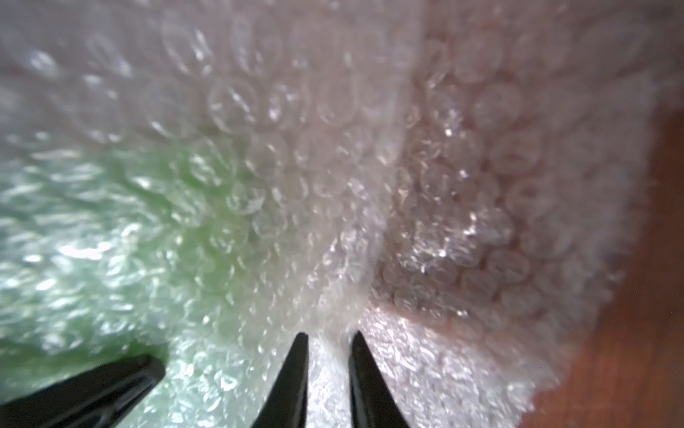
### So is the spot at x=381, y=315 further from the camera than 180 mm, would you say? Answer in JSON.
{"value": false}

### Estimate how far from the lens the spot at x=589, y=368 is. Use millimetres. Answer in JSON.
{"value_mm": 74}

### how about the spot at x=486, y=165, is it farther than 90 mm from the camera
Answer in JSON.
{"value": false}

